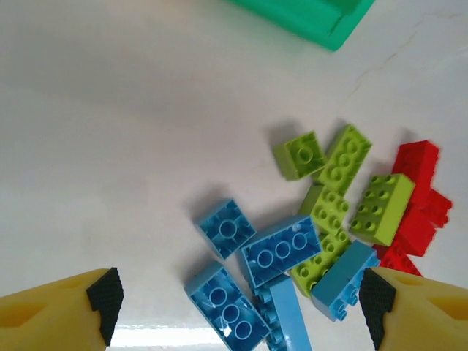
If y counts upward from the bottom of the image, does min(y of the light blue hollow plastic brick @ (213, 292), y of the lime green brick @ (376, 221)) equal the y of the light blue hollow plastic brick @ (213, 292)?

yes

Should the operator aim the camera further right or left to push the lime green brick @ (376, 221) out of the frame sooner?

left

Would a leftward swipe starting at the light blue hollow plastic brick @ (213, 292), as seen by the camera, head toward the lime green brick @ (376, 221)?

no

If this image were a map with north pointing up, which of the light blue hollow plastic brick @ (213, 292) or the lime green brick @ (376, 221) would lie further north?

the lime green brick

